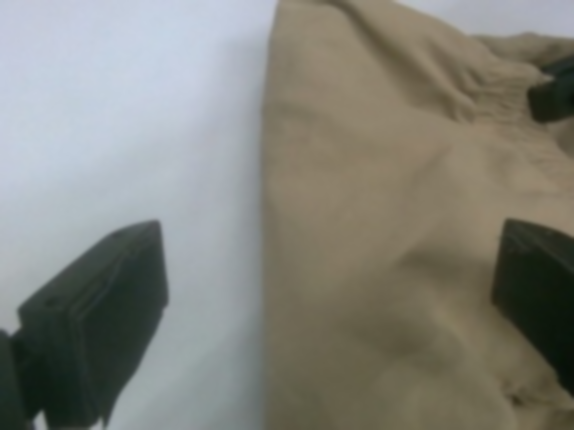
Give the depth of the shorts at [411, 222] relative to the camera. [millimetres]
approx. 186 millimeters
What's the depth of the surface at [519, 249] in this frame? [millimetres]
approx. 85 millimeters
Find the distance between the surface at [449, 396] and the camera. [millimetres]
approx. 146 millimeters
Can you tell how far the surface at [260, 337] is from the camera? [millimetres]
approx. 162 millimeters
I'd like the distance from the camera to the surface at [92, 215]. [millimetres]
approx. 179 millimeters
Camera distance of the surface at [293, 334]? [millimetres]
approx. 158 millimeters
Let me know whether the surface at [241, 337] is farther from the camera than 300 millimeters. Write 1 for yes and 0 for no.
0
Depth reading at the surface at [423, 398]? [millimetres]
approx. 146 millimeters
